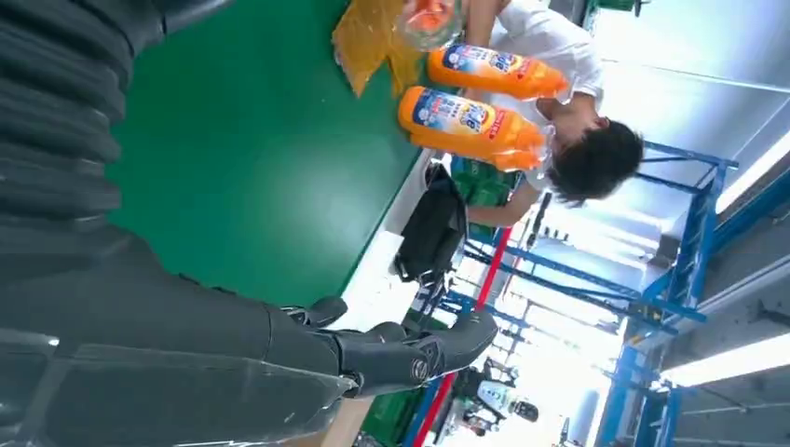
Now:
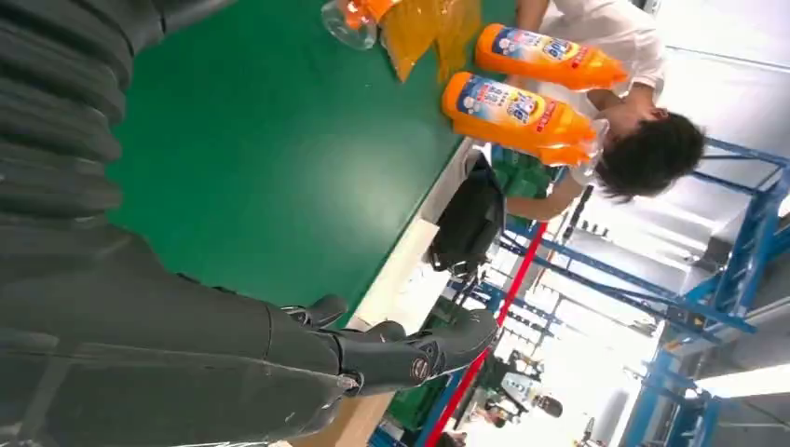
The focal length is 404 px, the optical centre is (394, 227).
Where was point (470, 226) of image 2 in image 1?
[434, 235]
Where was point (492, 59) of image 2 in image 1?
[443, 73]
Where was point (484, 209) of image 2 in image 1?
[447, 217]
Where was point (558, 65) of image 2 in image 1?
[505, 77]
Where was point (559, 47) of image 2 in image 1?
[504, 60]
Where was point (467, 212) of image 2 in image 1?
[430, 221]
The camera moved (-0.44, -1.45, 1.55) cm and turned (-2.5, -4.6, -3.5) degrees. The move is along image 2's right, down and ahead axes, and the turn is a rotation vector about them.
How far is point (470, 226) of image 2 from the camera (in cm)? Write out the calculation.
In image 1: (434, 235)
Lens distortion: small
With the camera's turn undone = (434, 235) rotated by (2.5, 4.6, 3.5) degrees = (467, 221)
Disparity in y = 221 - 226 = -5 px, too small to triangulate
Estimated depth ≈ 99.5 cm
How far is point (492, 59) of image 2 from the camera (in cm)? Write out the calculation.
In image 1: (443, 73)
Lens distortion: small
With the camera's turn undone = (443, 73) rotated by (2.5, 4.6, 3.5) degrees = (488, 55)
Disparity in x = 488 - 492 = -4 px, too small to triangulate
Estimated depth ≈ 76.8 cm
